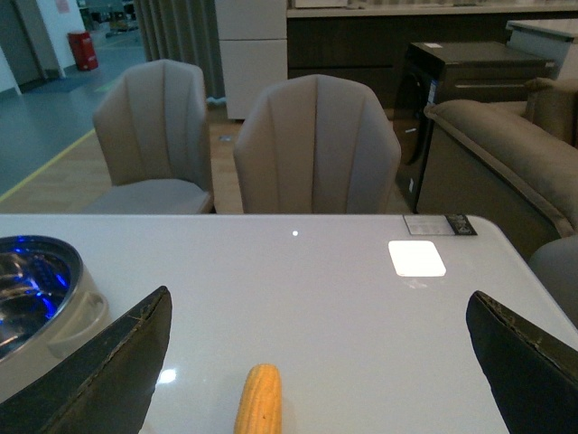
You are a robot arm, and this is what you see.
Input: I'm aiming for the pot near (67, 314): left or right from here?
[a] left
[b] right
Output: a
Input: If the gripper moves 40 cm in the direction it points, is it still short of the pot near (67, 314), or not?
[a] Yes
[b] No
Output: b
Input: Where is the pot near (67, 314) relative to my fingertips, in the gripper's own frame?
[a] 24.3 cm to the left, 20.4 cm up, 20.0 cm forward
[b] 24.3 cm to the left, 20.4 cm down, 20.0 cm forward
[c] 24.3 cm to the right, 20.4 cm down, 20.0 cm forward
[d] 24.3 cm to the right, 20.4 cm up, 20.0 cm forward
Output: b
